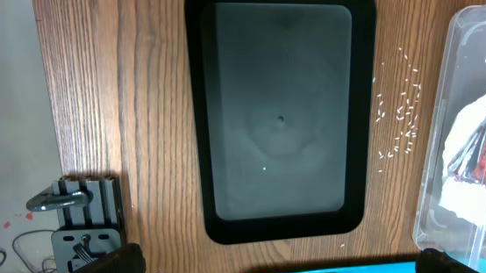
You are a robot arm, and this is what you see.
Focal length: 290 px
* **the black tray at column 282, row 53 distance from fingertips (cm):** 27
